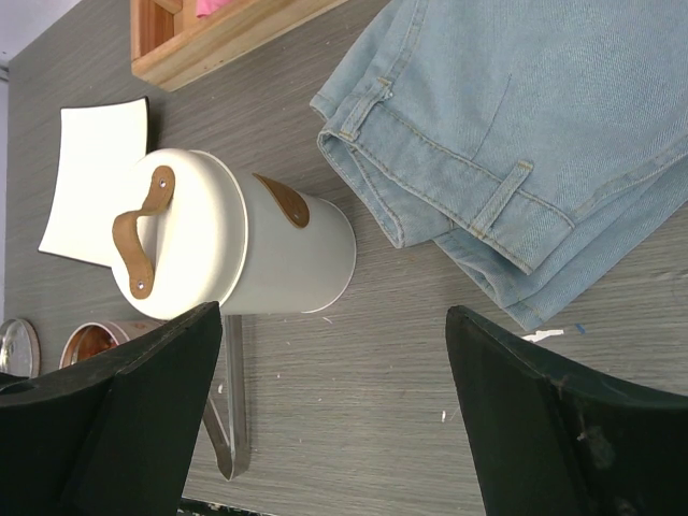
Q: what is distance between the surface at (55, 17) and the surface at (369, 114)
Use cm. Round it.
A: about 71 cm
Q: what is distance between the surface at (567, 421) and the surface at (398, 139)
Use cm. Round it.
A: about 27 cm
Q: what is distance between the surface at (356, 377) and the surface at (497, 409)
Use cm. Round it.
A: about 26 cm
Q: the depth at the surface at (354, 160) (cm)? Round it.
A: about 34 cm
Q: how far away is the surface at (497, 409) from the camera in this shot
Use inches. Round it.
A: about 4 in
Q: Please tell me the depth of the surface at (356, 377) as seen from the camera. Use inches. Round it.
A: about 14 in
